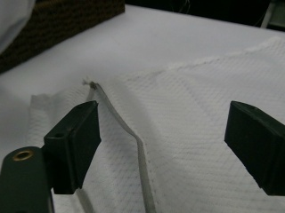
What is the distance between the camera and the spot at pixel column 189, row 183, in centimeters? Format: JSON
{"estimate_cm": 15.7}

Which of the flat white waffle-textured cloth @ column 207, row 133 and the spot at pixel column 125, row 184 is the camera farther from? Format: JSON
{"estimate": "flat white waffle-textured cloth @ column 207, row 133"}

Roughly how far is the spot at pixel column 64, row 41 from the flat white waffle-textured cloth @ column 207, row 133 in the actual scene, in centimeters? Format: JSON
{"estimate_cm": 31.2}

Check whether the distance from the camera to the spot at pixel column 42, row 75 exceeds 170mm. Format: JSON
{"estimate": true}

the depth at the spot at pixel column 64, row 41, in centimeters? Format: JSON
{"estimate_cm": 36.6}

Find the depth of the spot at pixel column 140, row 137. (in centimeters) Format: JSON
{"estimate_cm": 19.0}

